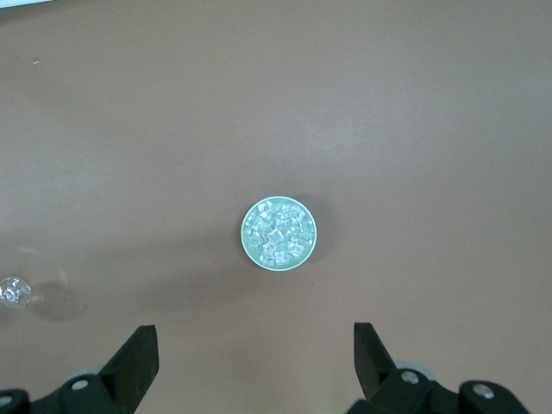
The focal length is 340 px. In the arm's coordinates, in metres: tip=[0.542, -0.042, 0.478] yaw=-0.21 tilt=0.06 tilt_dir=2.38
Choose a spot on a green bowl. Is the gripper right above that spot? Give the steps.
Green bowl: at (279, 226)
Where the gripper would land: (282, 220)
Offset right in the image ≈ -0.006 m
Offset up in the image ≈ -0.010 m
Image right, in the arm's axes = (cos(yaw), sin(yaw)) = (cos(-0.21), sin(-0.21)) = (0.978, -0.208)
Image up, in the arm's axes = (-sin(yaw), cos(yaw)) = (0.208, 0.978)
Move = offset right * image right + offset up * image up = -0.006 * (0.978, -0.208) + (-0.010) * (0.208, 0.978) = (-0.008, -0.009) m
Target = tip + move = (0.542, -0.042) + (-0.008, -0.009) = (0.534, -0.051) m
Length of the move = sqrt((-0.008)^2 + (-0.009)^2) = 0.012 m
Lined up (within 0.02 m)? 0.012 < 0.02, so yes
